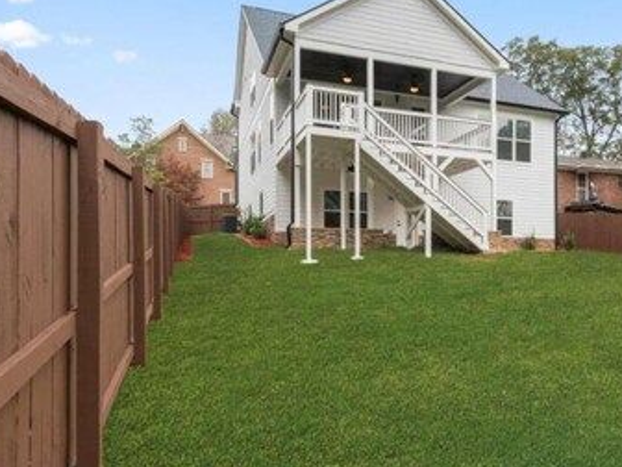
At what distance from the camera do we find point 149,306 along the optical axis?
20.1 ft

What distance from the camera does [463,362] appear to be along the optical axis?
513 centimetres

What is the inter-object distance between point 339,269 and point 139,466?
22.8 ft

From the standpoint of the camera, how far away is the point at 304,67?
15.3 m

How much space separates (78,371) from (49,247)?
70 centimetres

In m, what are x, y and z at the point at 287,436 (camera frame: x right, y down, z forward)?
(-0.13, 1.38, 3.74)

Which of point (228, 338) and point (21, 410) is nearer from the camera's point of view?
point (21, 410)

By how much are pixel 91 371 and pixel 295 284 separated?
584 centimetres

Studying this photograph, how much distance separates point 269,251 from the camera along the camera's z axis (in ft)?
42.1

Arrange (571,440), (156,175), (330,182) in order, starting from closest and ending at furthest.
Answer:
(571,440) < (330,182) < (156,175)

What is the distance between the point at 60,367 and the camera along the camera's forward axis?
272 centimetres

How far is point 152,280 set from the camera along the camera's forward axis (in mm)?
6460

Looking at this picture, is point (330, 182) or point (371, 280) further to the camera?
point (330, 182)

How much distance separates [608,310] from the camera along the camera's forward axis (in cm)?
693

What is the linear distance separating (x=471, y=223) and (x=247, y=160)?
37.7ft

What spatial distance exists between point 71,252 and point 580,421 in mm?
3629

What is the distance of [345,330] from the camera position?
20.2 feet

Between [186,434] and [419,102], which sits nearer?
[186,434]

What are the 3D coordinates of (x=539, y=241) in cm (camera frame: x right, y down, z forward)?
(775, 28, 1703)

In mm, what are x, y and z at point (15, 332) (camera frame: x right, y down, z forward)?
(-1005, 351, 2140)

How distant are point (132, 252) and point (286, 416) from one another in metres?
1.90

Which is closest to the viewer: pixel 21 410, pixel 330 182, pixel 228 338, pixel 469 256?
pixel 21 410

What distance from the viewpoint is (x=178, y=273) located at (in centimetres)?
973
